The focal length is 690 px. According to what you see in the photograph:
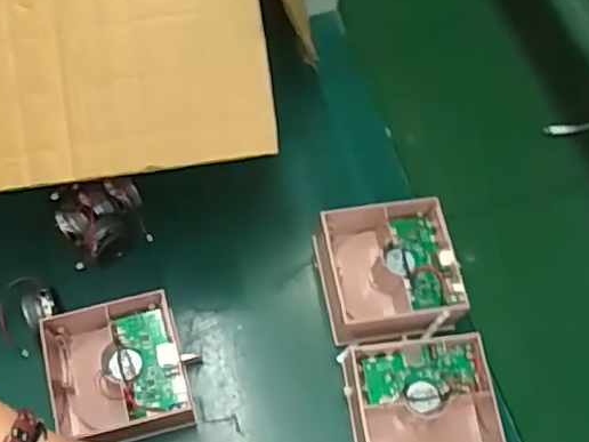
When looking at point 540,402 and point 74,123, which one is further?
point 540,402

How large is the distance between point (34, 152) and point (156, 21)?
0.401 ft

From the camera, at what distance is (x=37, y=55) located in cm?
46.6

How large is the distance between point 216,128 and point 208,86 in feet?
0.095

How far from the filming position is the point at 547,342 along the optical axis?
2.008 ft

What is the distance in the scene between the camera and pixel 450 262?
568mm

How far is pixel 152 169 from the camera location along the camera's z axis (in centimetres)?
47.1

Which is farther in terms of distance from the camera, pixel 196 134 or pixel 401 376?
pixel 401 376

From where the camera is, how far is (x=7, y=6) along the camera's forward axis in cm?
46.6

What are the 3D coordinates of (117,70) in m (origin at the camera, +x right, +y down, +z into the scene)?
(-0.121, -0.101, 0.467)

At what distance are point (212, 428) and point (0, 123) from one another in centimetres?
27.8

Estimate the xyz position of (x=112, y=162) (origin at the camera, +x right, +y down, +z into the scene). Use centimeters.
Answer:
(-12.5, -3.9, 46.7)

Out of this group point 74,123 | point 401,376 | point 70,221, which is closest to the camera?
point 74,123

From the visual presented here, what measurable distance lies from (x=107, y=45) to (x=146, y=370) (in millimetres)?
239

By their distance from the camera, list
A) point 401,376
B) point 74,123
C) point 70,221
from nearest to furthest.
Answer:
point 74,123
point 401,376
point 70,221

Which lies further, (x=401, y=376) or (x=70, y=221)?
(x=70, y=221)

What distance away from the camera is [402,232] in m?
0.578

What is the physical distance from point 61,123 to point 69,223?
134 mm

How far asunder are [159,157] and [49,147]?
2.90 inches

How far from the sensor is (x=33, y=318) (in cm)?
54.1

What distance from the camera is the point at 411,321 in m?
0.542

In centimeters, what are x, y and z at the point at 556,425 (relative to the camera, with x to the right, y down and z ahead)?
(22.6, 17.8, 60.1)

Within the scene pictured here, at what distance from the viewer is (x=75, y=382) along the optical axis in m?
0.537
